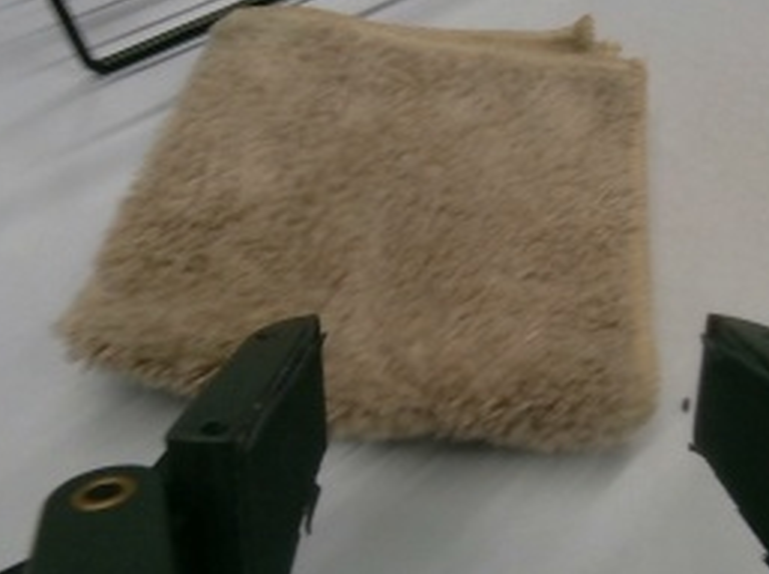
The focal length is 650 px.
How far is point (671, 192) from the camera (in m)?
0.193
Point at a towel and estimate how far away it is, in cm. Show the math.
Location: (408, 234)
Endpoints: (116, 215), (649, 238)
Size in pixels = √((649 − 116)² + (238 − 215)²) = 533 px
Physical size ≈ 12.9 cm
Depth = focal length × physical size ÷ size in pixels = 650 × 12.9 ÷ 533 = 15.7 cm
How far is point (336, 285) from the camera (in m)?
0.149
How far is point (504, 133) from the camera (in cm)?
17.7
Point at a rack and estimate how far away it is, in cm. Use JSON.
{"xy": [181, 10], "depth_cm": 22.3}
